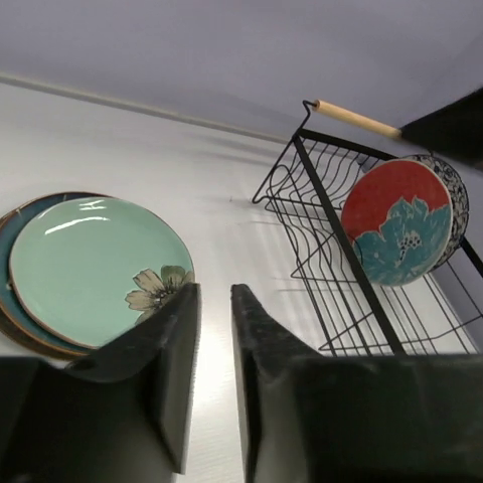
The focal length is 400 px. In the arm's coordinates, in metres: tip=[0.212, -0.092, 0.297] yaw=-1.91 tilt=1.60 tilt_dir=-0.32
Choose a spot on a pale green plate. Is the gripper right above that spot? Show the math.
Pale green plate: pixel (97, 264)
Where the gripper would land: (76, 457)
Gap right in the image ≈ -0.027 m (measured in the arm's xy plane; from this camera angle, the point appears right of the landing spot)
Gap up in the image ≈ 0.189 m
Image right, in the arm's axes = (cos(yaw), sin(yaw)) = (cos(-1.91), sin(-1.91)) = (-0.333, -0.943)
Image up, in the arm's axes = (-sin(yaw), cos(yaw)) = (0.943, -0.333)
Move = gap right · image right + gap up · image up = -0.027 · (-0.333, -0.943) + 0.189 · (0.943, -0.333) = (0.187, -0.037) m
Target = tip + move = (0.212, -0.092) + (0.187, -0.037) = (0.399, -0.129) m
Length of the move = √(0.187² + (-0.037)²) = 0.191 m
Lined up (within 0.02 m)? 0.191 ≥ 0.02, so no
